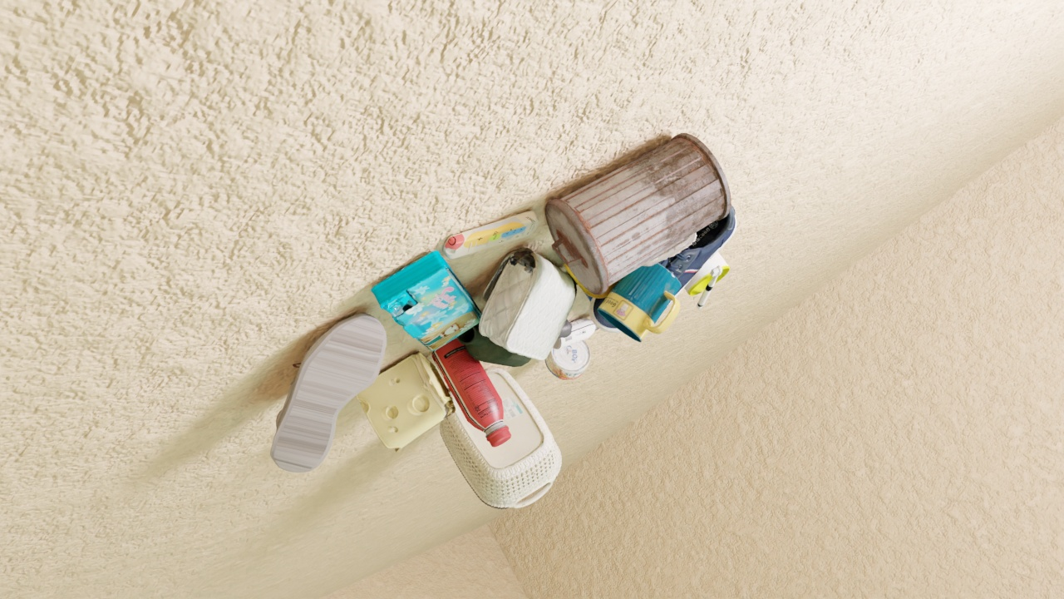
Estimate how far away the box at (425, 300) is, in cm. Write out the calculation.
Edge pixels: (403, 267), (452, 340)
Physical size parallel to the image plane ~ 11.3 cm
Size in pixels = sqrt((452 - 403)**2 + (340 - 267)**2) = 88 px
Focal length ~ 760 px
Depth = focal length * physical size / size in pixels = 760 * 11.3 / 88 = 97.6 cm
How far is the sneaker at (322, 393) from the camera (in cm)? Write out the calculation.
Edge pixels: (373, 316), (278, 466)
Physical size parallel to the image plane ~ 22.5 cm
Size in pixels = sqrt((373 - 278)**2 + (466 - 316)**2) = 178 px
Depth = focal length * physical size / size in pixels = 760 * 22.5 / 178 = 96.1 cm
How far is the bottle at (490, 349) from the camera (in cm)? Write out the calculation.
Edge pixels: (464, 333), (520, 366)
Physical size parallel to the image plane ~ 10.1 cm
Size in pixels = sqrt((520 - 464)**2 + (366 - 333)**2) = 65 px
Depth = focal length * physical size / size in pixels = 760 * 10.1 / 65 = 118.1 cm
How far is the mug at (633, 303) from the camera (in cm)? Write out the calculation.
Edge pixels: (671, 273), (619, 330)
Physical size parallel to the image plane ~ 11.5 cm
Size in pixels = sqrt((671 - 619)**2 + (330 - 273)**2) = 77 px
Depth = focal length * physical size / size in pixels = 760 * 11.5 / 77 = 113.5 cm
